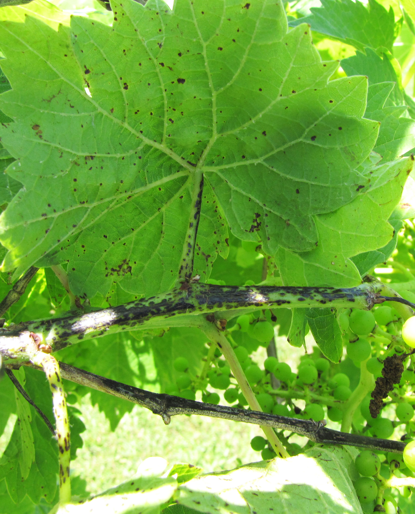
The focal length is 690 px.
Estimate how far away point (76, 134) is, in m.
0.25
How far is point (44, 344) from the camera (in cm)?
23.3
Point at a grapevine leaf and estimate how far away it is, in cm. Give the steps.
Location: (349, 232)
Edges: (299, 285), (412, 159)
Size in pixels = sqrt((412 - 299)^2 + (285 - 159)^2) = 169 px
Actual size ≈ 6.5 cm
Depth = focal length * actual size / size in pixels = 690 * 6.5 / 169 = 26.5 cm
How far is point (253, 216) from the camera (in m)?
0.28
